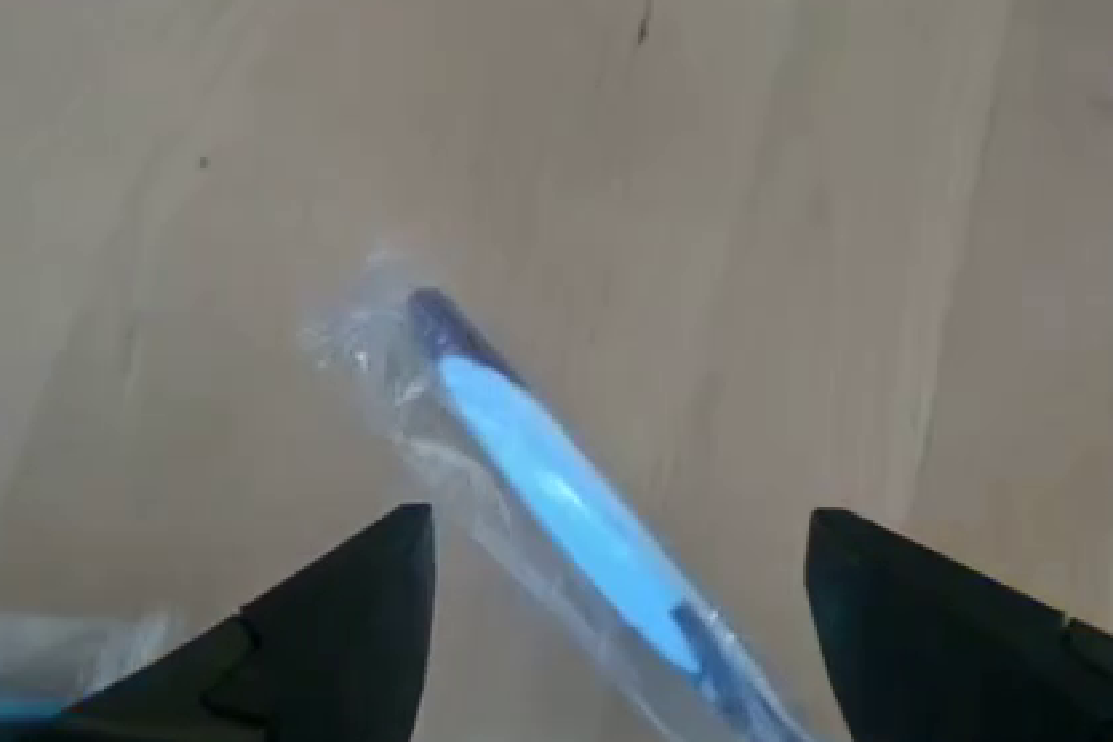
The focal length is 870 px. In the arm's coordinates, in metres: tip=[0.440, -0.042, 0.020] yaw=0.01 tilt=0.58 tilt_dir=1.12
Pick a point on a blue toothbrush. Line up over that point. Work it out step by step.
Blue toothbrush: pixel (529, 457)
Where the gripper would land: (573, 544)
Offset right in the picture ~ -0.007 m
Offset up in the picture ~ 0.013 m
Picture right, in the arm's axes = (cos(yaw), sin(yaw)) = (cos(0.01), sin(0.01)) = (1.000, 0.010)
Picture up, in the arm's axes = (-sin(yaw), cos(yaw)) = (-0.010, 1.000)
Move = offset right * picture right + offset up * picture up = -0.007 * (1.000, 0.010) + 0.013 * (-0.010, 1.000) = (-0.007, 0.013) m
Target = tip + move = (0.440, -0.042) + (-0.007, 0.013) = (0.433, -0.029) m
Length of the move = sqrt((-0.007)**2 + 0.013**2) = 0.015 m
Lined up already (within 0.02 m)? 0.015 < 0.02, so yes
